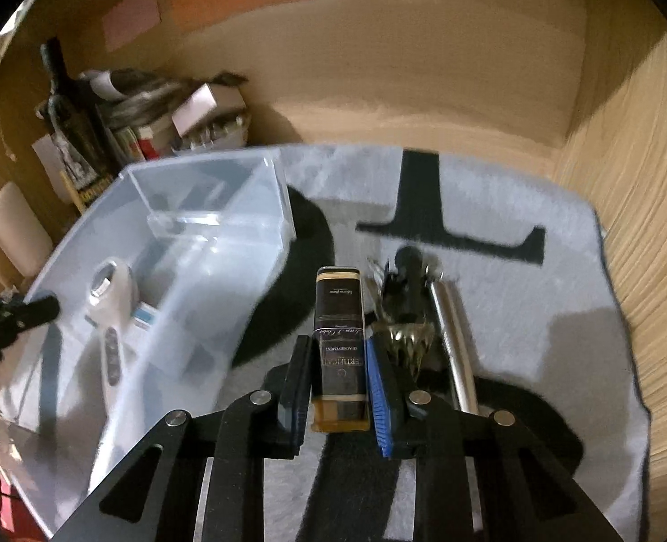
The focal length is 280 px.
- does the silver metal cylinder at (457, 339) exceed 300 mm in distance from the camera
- No
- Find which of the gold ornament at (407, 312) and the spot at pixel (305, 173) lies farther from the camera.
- The spot at pixel (305, 173)
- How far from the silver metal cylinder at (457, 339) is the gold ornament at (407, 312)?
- ~34 mm
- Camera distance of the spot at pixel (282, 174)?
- ~179 mm
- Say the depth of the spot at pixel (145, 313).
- ~133 mm
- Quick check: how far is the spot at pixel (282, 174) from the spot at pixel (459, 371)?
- ~163 mm
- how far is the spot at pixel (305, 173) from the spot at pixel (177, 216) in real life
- ~136 mm
